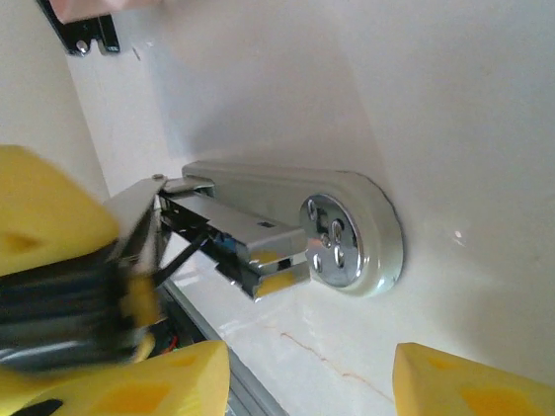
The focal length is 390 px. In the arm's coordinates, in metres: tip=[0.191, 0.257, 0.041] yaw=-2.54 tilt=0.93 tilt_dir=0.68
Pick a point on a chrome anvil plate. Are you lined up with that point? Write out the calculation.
Chrome anvil plate: pixel (333, 239)
Spot straight below the gripper: (402, 306)
Error right in the image ≈ -0.018 m
Error up in the image ≈ 0.017 m
Image right, in the arm's axes = (cos(yaw), sin(yaw)) = (cos(-2.54), sin(-2.54)) = (-0.824, -0.566)
Image up, in the arm's axes = (-sin(yaw), cos(yaw)) = (0.566, -0.824)
Move = error right × image right + error up × image up = -0.018 × (-0.824, -0.566) + 0.017 × (0.566, -0.824) = (0.024, -0.004) m
New position = tip + move = (0.191, 0.257) + (0.024, -0.004) = (0.215, 0.253) m
Length of the move = √(0.024² + (-0.004)²) = 0.024 m
Lined up (within 0.02 m)? 0.024 ≥ 0.02, so no
